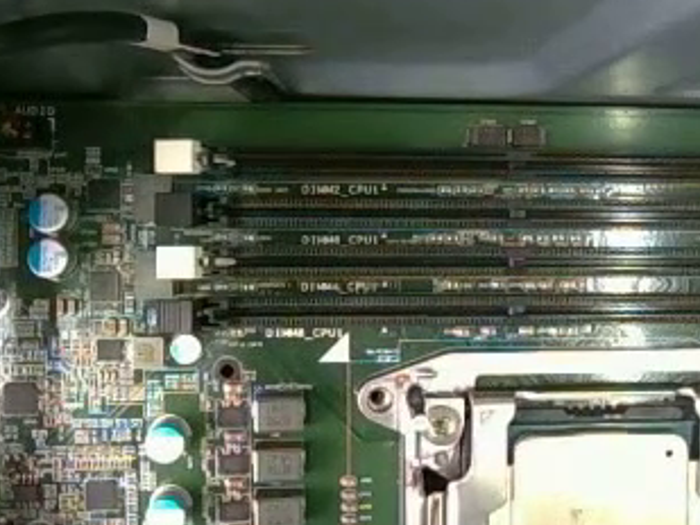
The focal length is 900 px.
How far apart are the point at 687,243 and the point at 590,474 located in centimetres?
5.6

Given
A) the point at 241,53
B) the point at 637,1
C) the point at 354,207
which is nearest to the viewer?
the point at 637,1

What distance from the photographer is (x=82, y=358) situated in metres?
0.191

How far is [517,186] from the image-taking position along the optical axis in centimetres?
19.7

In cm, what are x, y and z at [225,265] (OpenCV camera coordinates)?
(-2.6, 0.1, 18.7)

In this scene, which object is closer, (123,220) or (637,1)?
(637,1)

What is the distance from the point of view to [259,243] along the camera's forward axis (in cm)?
19.1

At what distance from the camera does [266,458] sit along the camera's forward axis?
187 millimetres

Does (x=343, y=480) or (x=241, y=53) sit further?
(x=343, y=480)

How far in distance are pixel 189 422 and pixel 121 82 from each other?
7.2 cm

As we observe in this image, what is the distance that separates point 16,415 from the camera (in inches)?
7.45

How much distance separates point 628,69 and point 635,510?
0.308 ft

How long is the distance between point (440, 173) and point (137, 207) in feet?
0.214

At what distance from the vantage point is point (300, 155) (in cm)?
19.2

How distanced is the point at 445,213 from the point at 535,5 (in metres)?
0.063

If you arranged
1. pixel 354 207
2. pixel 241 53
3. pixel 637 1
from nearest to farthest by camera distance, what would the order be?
pixel 637 1, pixel 241 53, pixel 354 207

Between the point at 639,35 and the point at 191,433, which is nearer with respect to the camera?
the point at 639,35

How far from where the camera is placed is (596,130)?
19.8 centimetres

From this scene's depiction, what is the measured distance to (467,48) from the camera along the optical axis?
0.169 metres

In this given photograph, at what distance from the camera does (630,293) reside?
19.9 centimetres

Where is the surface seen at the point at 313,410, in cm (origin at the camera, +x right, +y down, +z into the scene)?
(-0.8, 3.2, 19.5)

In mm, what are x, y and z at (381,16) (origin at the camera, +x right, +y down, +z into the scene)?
(5, -40, 147)
